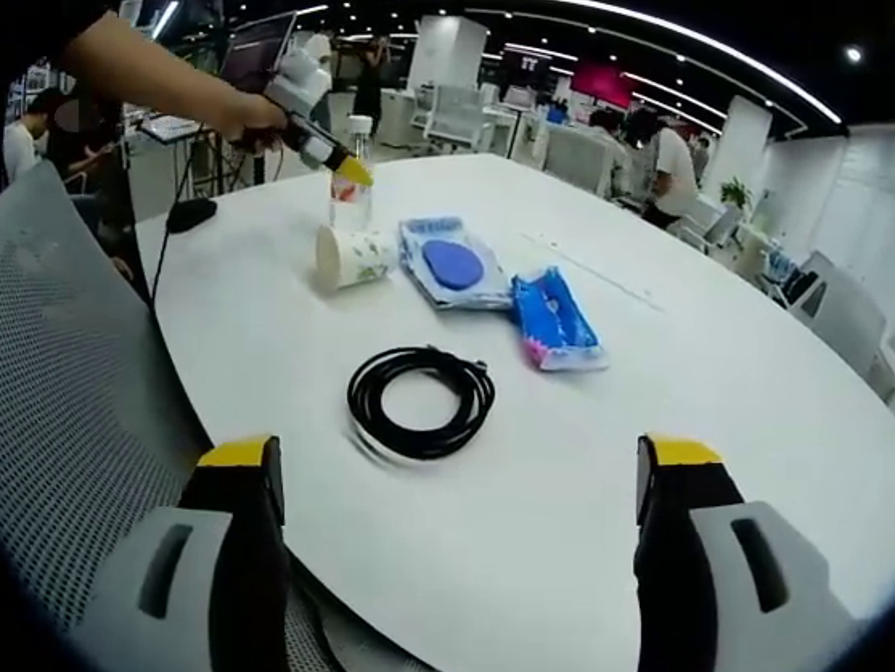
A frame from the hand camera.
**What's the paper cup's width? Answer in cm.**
5.7

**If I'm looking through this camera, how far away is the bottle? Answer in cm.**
42.4

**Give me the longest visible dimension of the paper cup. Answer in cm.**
9.3

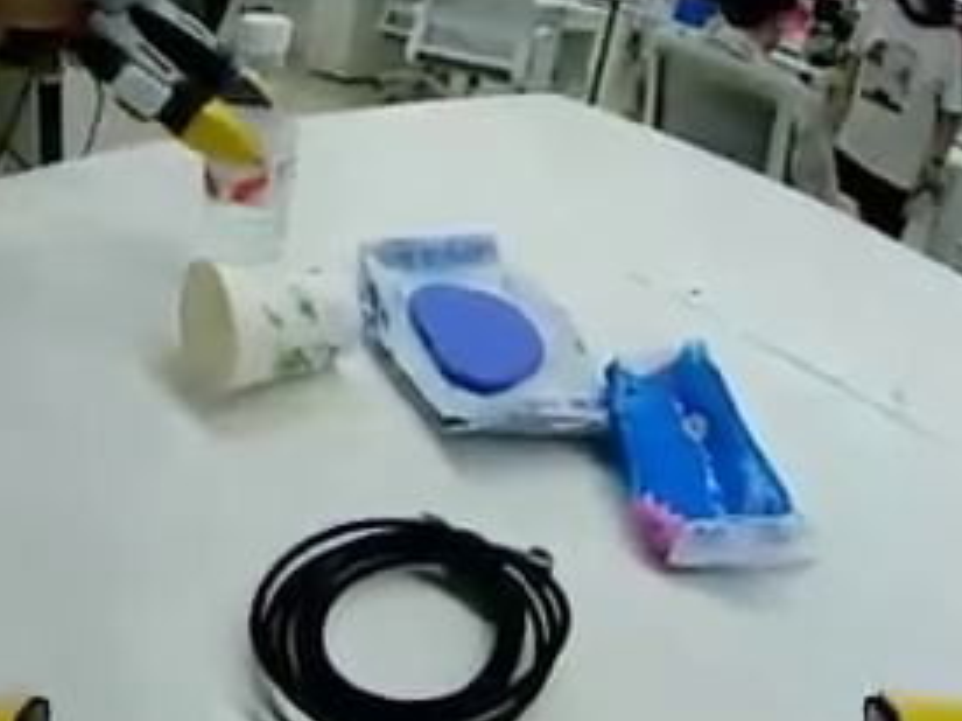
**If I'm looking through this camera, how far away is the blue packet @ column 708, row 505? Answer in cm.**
35.0

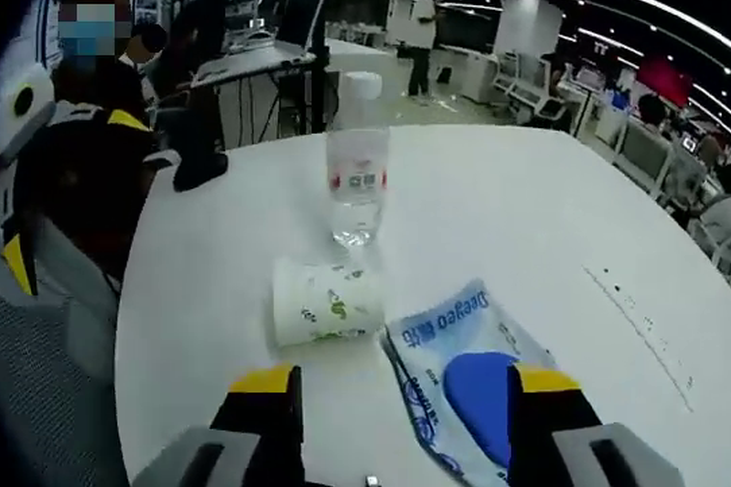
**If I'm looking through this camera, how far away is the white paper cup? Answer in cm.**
19.2

